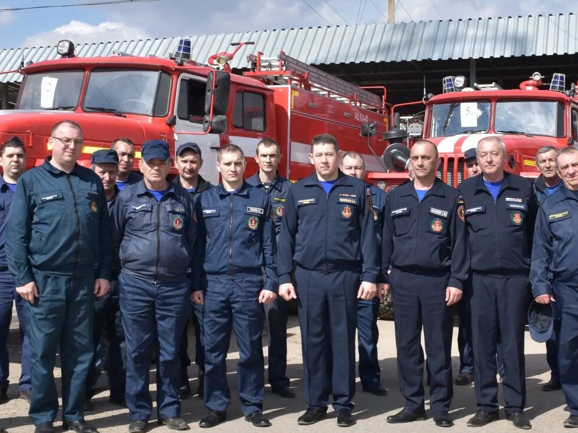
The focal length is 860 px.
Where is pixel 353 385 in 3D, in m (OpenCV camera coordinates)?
(0.41, 1.06, 5.40)

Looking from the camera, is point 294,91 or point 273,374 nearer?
point 273,374

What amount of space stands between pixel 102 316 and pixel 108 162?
1.05 meters

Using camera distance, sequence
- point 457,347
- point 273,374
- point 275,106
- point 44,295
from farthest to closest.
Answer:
point 275,106 → point 457,347 → point 273,374 → point 44,295

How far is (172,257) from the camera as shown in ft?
17.4

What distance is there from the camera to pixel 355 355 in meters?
7.10

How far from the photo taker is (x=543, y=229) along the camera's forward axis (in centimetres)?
537

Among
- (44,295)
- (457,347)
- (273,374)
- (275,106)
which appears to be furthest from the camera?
(275,106)

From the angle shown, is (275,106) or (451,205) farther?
(275,106)

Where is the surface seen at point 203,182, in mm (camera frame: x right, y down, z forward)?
(-640, -260, 6447)

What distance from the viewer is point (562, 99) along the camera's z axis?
1032cm

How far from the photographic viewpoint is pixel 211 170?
911 cm

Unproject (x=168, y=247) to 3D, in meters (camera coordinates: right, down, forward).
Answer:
(-0.73, 0.19, 5.29)

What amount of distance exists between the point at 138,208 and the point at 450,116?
6.05 m

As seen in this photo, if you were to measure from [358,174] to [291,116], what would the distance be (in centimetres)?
330

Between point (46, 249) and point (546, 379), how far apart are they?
3.95 meters

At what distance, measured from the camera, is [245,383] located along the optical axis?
18.1 feet

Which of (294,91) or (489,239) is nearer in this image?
(489,239)

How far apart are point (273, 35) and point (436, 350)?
17.5m

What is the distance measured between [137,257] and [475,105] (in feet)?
20.5

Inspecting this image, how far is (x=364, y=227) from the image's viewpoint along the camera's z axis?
5.43 m

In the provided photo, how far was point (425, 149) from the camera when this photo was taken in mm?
5482

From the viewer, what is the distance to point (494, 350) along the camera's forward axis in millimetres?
5451
